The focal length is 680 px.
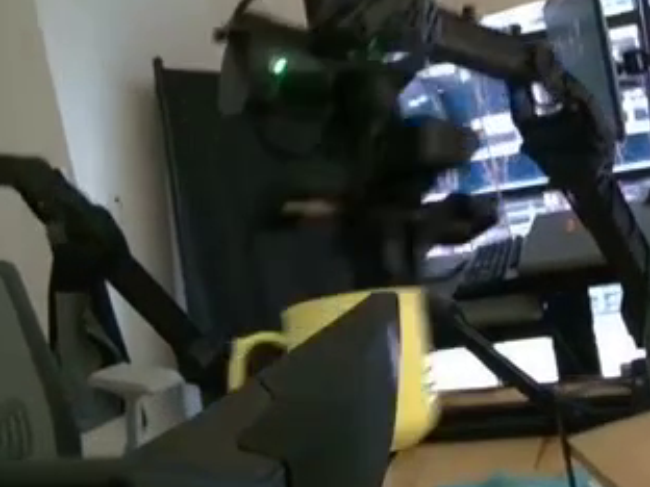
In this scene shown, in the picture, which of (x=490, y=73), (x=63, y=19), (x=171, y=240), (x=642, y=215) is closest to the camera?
(x=490, y=73)

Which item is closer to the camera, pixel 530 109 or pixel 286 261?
pixel 530 109

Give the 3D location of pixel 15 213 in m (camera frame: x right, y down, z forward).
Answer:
(-1.327, -0.142, 3.308)

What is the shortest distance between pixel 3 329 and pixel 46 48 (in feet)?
5.47

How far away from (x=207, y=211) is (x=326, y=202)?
3251 mm

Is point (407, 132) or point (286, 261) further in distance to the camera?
point (286, 261)

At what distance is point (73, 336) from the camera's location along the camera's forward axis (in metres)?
3.11

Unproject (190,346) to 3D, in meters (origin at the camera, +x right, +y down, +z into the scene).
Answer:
(-0.182, 0.145, 1.029)

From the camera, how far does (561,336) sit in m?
1.20

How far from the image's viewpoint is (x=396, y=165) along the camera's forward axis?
0.43 meters

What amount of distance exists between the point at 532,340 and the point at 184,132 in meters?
2.72

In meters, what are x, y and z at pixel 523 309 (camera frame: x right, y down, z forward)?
(0.370, 0.123, 1.222)

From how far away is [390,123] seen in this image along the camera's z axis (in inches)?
17.33

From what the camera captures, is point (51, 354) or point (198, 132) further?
point (198, 132)

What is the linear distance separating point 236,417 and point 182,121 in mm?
3662

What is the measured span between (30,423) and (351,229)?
1690 mm

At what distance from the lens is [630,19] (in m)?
3.52

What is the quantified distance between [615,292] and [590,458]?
0.77m

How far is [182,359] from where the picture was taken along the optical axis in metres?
1.04

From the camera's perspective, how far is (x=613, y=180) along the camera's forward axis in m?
0.65

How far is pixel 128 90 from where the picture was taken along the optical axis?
11.347 ft

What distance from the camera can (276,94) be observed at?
445 millimetres

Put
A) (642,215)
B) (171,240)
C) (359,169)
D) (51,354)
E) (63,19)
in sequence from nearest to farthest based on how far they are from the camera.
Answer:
1. (359,169)
2. (642,215)
3. (51,354)
4. (63,19)
5. (171,240)
